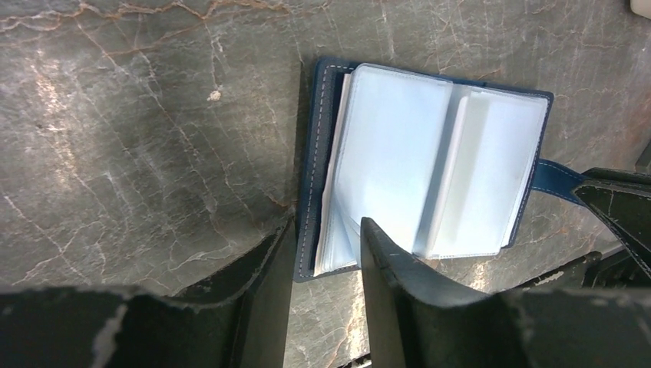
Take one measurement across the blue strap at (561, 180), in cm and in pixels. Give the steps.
Actual size ≈ 1.9 cm
Endpoints: (556, 196), (566, 167)
Size in the image = √((566 - 556)² + (196 - 167)²) = 31 px
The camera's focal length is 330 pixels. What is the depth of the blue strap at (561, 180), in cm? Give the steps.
Depth = focal length × actual size / size in the image = 330 × 1.9 / 31 = 20.2 cm
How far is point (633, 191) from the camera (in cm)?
17.4
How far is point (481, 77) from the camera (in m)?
0.18
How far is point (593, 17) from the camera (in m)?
0.22
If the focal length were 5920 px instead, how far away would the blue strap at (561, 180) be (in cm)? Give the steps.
Depth = focal length × actual size / size in the image = 5920 × 1.9 / 31 = 362.8 cm
